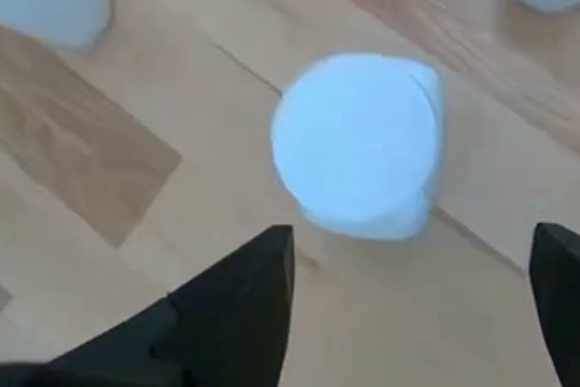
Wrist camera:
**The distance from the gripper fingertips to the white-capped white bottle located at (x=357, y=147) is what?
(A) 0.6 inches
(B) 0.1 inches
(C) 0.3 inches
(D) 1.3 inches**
(D)

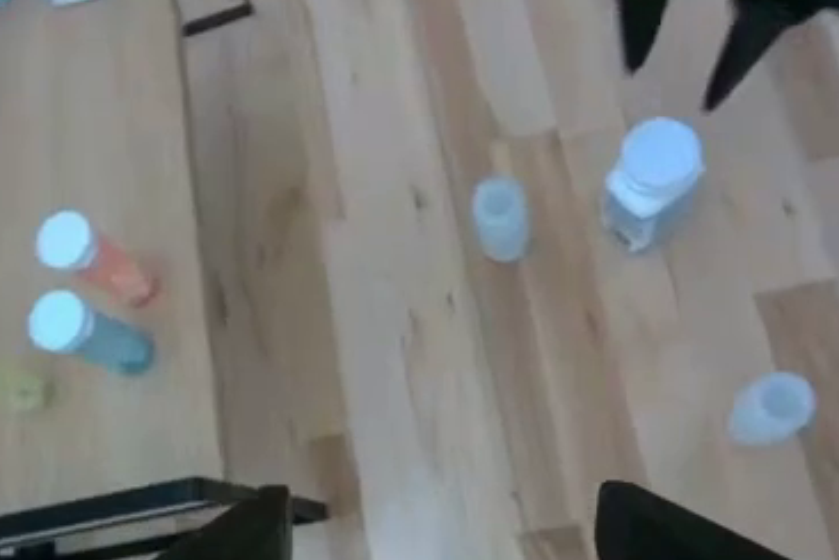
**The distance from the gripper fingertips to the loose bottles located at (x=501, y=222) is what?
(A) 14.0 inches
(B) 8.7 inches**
(A)

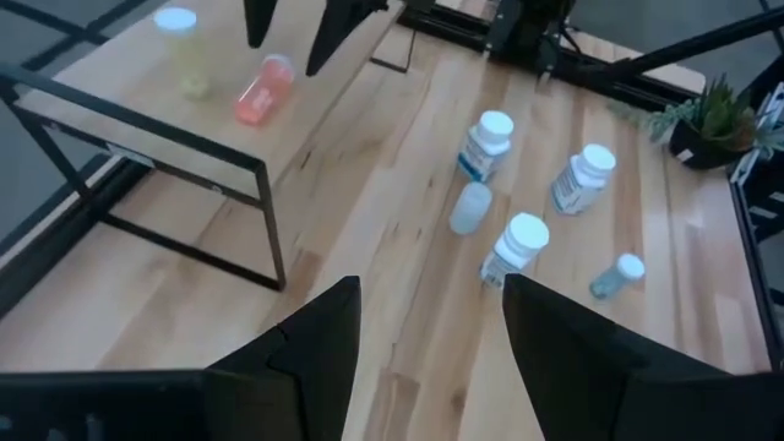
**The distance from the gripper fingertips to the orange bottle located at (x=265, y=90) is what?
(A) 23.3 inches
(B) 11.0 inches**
(B)

